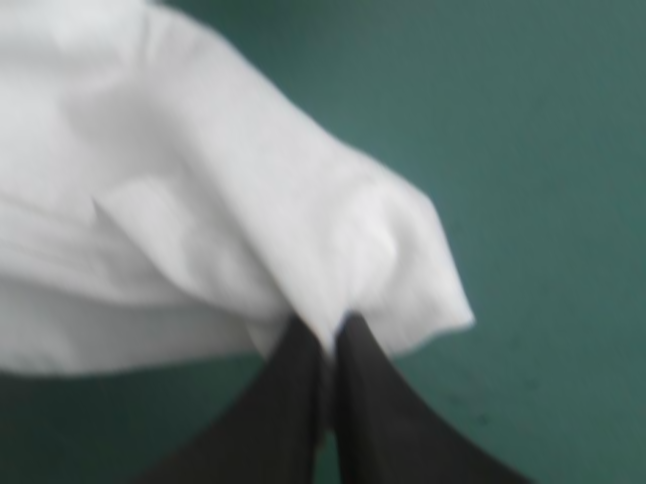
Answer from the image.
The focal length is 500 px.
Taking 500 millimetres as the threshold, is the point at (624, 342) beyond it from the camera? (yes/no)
no
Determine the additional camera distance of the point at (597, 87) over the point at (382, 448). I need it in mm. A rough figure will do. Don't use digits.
two hundred nineteen millimetres
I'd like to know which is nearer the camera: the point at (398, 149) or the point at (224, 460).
the point at (224, 460)
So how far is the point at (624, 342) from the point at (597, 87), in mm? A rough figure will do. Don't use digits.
one hundred forty-six millimetres
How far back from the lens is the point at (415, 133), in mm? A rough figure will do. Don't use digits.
two hundred eighty-one millimetres
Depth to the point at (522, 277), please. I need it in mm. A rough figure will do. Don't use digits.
two hundred eighty-two millimetres
